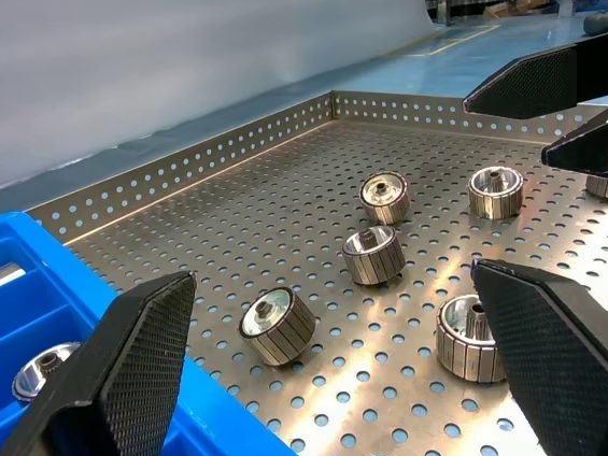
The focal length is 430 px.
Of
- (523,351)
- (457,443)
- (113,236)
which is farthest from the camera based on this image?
(113,236)

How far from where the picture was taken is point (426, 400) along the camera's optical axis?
0.196m

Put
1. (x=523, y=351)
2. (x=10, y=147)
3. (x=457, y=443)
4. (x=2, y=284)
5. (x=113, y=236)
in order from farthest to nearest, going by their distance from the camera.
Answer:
(x=10, y=147) → (x=113, y=236) → (x=2, y=284) → (x=457, y=443) → (x=523, y=351)

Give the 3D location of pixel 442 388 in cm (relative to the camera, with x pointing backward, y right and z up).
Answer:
(-20.0, 6.5, -7.6)

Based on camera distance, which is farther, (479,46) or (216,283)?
(479,46)

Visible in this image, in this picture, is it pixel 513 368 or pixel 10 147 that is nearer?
pixel 513 368

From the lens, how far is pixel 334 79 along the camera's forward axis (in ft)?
2.573

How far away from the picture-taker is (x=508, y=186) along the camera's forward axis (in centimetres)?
31.8

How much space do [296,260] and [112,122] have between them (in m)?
0.413

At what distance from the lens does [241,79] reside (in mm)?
710

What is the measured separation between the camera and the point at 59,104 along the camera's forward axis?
1.719 ft

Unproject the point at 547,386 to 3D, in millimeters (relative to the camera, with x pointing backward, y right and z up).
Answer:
(-77, 44, -29)

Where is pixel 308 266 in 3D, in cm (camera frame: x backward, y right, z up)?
(-30.2, 0.3, -2.7)

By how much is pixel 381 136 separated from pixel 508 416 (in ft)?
1.242

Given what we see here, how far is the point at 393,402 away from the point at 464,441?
0.033 m

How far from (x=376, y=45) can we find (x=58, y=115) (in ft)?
2.264

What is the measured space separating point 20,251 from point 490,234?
317 mm

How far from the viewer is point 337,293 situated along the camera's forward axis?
0.897 ft

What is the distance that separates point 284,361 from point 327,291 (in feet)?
0.220

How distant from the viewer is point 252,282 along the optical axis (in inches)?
11.63

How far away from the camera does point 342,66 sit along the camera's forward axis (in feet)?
2.894

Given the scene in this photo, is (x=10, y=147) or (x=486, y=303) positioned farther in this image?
(x=10, y=147)

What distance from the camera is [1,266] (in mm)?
269
